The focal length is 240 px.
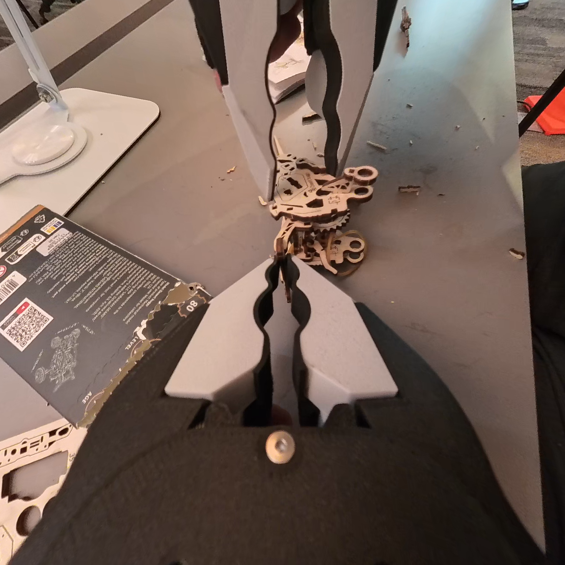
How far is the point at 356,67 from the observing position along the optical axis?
123 millimetres

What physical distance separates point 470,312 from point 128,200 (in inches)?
12.04

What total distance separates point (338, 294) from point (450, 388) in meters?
0.11

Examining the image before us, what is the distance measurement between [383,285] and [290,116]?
0.744ft

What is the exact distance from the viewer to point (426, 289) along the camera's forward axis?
0.18 meters

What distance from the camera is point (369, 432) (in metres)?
0.05

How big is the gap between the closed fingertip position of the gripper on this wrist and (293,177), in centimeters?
5.9

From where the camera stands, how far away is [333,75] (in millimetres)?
129

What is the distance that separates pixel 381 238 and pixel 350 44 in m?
0.12

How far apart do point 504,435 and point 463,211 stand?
0.17m

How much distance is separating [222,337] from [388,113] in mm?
314

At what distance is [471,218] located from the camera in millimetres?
200

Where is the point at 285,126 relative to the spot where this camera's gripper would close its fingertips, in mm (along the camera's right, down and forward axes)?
(3, -160, 115)

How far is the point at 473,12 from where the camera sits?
360mm

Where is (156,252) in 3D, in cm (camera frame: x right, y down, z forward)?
(-10.8, -2.6, 20.2)

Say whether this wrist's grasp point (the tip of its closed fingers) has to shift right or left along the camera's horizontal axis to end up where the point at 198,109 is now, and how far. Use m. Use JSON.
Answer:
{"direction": "left", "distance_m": 0.103}

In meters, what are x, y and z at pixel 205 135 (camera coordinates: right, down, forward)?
(-0.086, -0.165, 0.267)

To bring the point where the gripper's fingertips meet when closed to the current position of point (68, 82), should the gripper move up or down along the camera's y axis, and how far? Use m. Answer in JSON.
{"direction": "up", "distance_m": 0.265}

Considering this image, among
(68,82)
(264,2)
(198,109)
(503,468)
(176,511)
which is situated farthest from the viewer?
(68,82)

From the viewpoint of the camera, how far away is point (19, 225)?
0.19m

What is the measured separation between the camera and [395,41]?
0.34 m

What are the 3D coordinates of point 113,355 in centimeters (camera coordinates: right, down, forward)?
(-9.8, 4.2, 13.8)

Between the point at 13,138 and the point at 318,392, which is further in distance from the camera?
the point at 13,138

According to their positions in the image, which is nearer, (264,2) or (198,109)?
(264,2)

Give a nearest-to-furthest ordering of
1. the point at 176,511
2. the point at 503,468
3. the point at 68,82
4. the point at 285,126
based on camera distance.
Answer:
the point at 176,511, the point at 503,468, the point at 285,126, the point at 68,82

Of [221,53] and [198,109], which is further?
[198,109]

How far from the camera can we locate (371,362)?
71mm
